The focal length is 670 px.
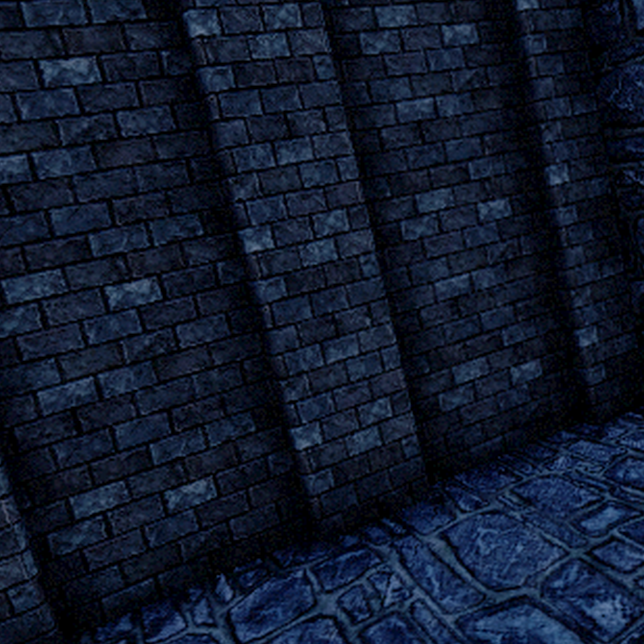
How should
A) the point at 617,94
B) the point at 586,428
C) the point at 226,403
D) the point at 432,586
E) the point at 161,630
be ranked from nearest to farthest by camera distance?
the point at 432,586 → the point at 161,630 → the point at 226,403 → the point at 617,94 → the point at 586,428

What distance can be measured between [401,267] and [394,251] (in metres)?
0.15

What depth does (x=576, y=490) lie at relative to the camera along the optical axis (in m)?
4.82

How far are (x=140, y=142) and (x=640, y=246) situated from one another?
4225 millimetres

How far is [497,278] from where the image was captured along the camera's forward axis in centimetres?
572

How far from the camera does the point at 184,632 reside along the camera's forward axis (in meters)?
4.53

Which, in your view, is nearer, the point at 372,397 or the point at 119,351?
the point at 119,351

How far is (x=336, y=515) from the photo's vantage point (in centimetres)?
521

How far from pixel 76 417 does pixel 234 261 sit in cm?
149

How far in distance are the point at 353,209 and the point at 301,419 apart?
163cm

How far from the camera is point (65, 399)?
4.80 metres

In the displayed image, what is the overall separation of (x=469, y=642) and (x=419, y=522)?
5.04 ft

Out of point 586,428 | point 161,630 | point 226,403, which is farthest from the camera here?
point 586,428

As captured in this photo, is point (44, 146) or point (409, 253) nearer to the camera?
point (44, 146)

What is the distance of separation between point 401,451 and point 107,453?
2.13 meters

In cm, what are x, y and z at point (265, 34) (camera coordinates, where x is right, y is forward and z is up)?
(-36, 482, 204)

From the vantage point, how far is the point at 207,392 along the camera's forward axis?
5.07 meters

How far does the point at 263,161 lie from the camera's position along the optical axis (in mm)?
4873

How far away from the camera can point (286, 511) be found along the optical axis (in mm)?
5299

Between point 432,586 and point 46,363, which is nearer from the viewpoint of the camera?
point 432,586

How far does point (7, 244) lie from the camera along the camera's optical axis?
4.65m

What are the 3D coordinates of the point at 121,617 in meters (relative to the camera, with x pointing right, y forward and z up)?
(-1.33, 4.97, -2.05)

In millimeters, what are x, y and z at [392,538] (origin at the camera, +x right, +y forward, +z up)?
(556, 4937, -1598)
